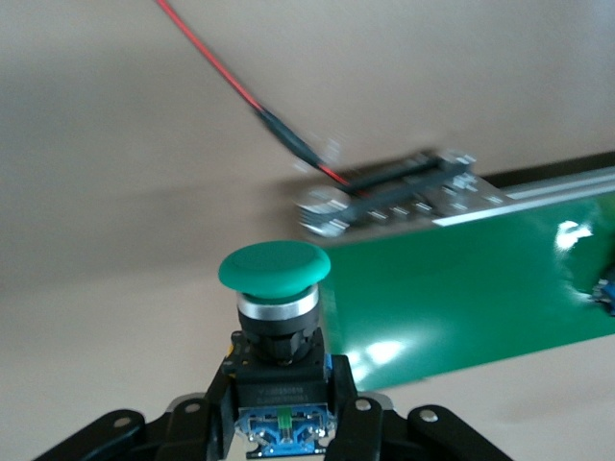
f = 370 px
Query: Could you check which is nearer to the camera, the green button @ 274,267 or the surface at 165,181?
Result: green button @ 274,267
Query: What distance separates the surface at 11,215 from the camera? Measure in inches. Roughly is fine. Just the number.
Result: 10
Query: What is the distance between the camera and the surface at 370,201? Measure in inches. Roughly is fine. Just the number.
Result: 9
Query: What's the camera-distance offset of the surface at 75,407 beyond the surface at 124,109? Measure in inches. Roughly is fine. Just the number.
Result: 5
Query: Depth to the surface at 421,384, please. Measure in inches. Roughly is fine. Just the number.
Result: 17
Query: depth of the surface at 203,43
Measure in inches. Roughly is fine. Just the number.
Result: 9
Query: What is the Euclidean distance between the green button @ 274,267 and the surface at 203,43? Measure in inches. Roughly is fine. Just the number.
Result: 7
